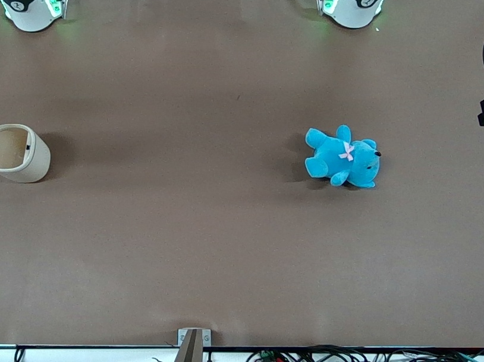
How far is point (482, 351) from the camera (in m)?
0.939
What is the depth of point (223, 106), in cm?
118.7
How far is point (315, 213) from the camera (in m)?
1.067
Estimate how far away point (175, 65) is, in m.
1.235
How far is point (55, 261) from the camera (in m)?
1.037
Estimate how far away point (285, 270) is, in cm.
101.3
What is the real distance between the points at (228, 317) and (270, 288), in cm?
13.2
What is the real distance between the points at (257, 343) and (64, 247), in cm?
55.0
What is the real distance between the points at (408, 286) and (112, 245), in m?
0.770
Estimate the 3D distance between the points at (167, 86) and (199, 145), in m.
0.218
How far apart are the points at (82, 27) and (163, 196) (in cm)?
64.1
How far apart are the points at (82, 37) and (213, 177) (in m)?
0.635
